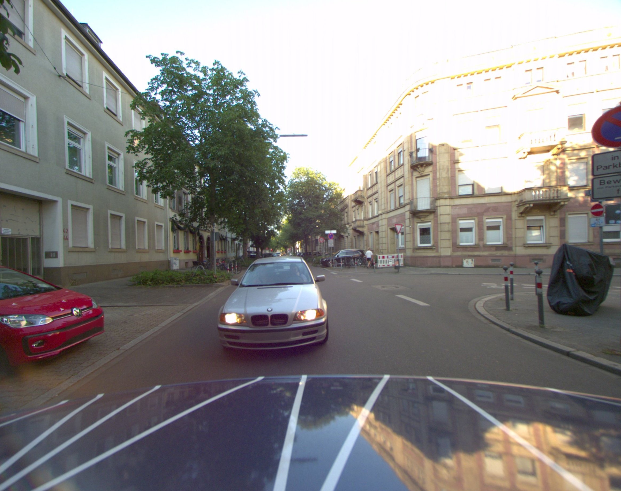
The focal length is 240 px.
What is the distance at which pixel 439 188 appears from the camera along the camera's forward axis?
18187 millimetres

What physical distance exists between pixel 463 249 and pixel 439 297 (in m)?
11.7

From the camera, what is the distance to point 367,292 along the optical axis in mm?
9442

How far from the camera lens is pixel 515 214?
55.6 ft

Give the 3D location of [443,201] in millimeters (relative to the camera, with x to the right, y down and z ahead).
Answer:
(9668, -3135, 18045)

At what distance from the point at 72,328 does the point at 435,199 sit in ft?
65.7

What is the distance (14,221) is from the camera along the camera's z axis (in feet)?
29.3

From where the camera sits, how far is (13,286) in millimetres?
3943

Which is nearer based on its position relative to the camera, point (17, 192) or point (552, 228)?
point (17, 192)

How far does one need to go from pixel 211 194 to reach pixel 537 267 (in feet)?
45.5

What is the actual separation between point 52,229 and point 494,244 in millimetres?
24904

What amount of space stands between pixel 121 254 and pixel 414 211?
20.2 metres

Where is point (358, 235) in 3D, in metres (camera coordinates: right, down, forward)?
(6.50, -1.24, 33.41)

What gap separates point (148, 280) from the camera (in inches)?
429

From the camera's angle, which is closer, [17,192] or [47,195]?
[17,192]

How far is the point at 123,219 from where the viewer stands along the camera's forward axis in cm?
1430

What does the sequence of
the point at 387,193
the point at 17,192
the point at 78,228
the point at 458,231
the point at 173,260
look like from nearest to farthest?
the point at 17,192
the point at 78,228
the point at 458,231
the point at 173,260
the point at 387,193

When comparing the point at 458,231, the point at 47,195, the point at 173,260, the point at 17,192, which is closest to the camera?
the point at 17,192

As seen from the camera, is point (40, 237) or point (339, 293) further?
point (40, 237)

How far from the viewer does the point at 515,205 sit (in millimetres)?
16997

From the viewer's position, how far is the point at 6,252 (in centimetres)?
861

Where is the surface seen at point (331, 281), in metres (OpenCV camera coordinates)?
(1.13, 1.96, 13.34)

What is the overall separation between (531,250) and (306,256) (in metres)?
31.5
